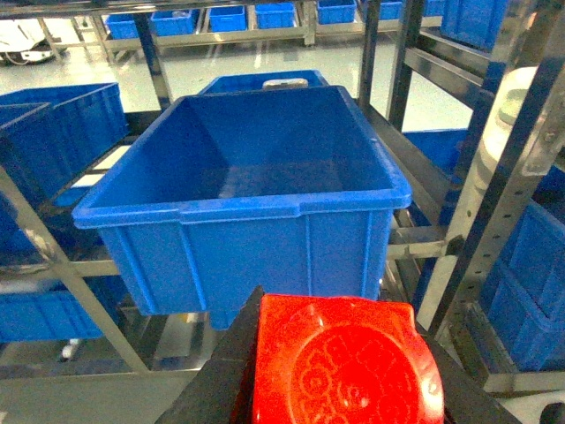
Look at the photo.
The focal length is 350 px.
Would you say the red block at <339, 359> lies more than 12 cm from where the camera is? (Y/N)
N

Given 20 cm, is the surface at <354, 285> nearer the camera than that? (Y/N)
N

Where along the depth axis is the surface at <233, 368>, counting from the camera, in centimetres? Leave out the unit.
6.5

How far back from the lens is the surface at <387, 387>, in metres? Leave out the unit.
0.064

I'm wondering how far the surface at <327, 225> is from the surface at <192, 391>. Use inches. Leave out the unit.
12.4

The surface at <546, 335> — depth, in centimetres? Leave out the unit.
64.0

